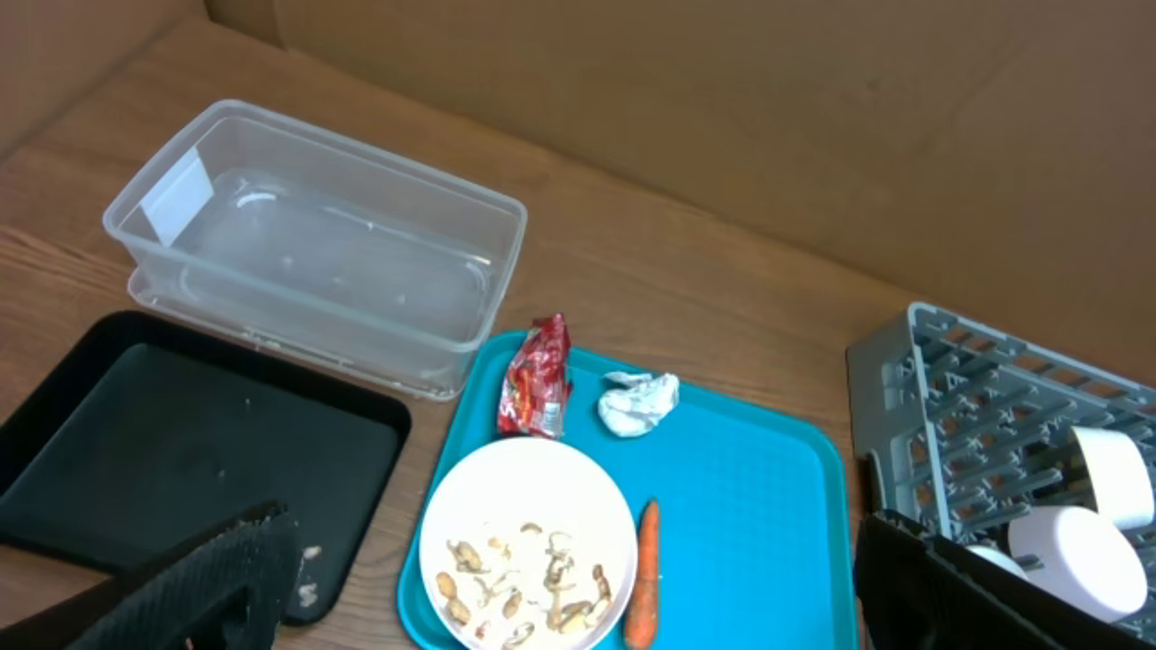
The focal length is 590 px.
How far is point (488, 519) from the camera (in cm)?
50.4
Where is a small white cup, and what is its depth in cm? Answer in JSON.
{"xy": [1093, 576], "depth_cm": 54.9}
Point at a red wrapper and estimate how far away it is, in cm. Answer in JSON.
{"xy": [535, 387], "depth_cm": 56.9}
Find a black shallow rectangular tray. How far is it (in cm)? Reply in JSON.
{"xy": [174, 430], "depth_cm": 47.7}
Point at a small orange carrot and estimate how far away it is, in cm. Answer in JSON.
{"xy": [640, 616], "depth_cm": 48.1}
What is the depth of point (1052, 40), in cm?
56.3
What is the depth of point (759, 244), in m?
0.81
